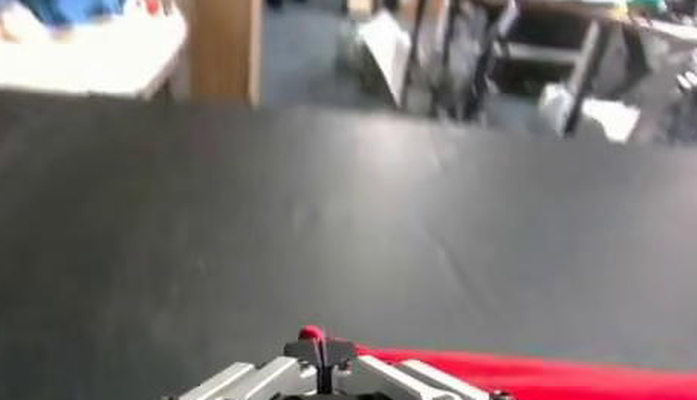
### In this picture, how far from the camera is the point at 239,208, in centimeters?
35.3

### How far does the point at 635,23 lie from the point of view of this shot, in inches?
61.2

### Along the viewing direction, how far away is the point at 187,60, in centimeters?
107.5

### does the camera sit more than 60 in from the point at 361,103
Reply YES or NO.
YES

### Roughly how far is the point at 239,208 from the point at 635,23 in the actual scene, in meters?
1.583

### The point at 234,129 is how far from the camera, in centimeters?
47.5

